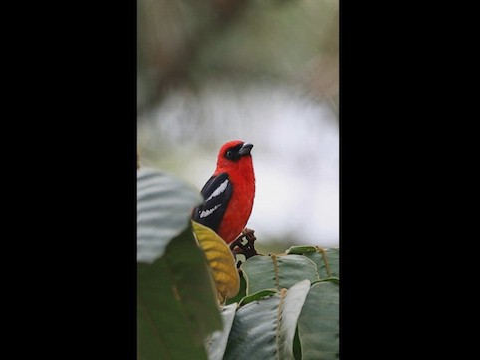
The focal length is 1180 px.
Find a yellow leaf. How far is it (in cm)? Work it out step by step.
Location: (218, 261)
Edge pixels: (196, 222), (233, 295)
Size in pixels = sqrt((233 - 196)**2 + (295 - 222)**2) = 82 px
True size ~ 6.3 cm
Depth = focal length * true size / size in pixels = 1180 * 6.3 / 82 = 90.7 cm
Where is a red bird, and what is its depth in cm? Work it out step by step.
Location: (228, 192)
Edge pixels: (219, 235), (240, 140)
Size in pixels = sqrt((240 - 219)**2 + (235 - 140)**2) = 97 px
True size ~ 8.1 cm
Depth = focal length * true size / size in pixels = 1180 * 8.1 / 97 = 98.5 cm
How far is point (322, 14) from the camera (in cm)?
99.0
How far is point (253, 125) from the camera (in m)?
0.983
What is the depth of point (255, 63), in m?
0.976
